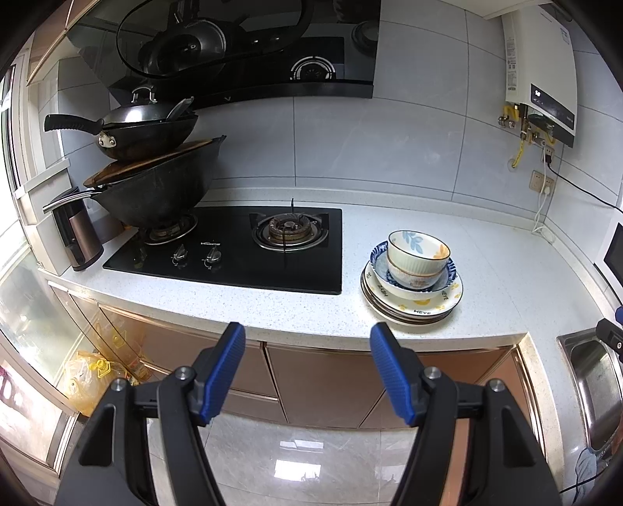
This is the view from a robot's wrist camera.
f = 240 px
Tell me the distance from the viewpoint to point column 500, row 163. 624mm
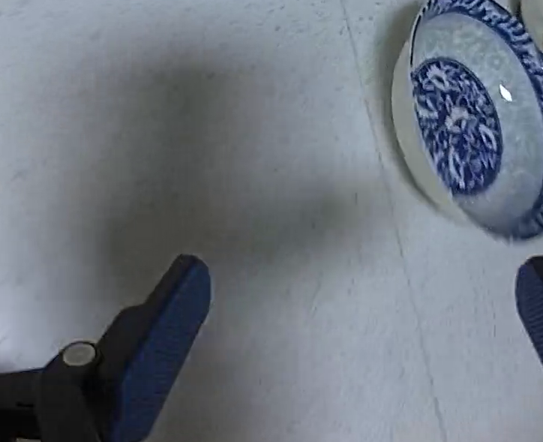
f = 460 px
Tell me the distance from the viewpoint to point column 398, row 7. 292mm
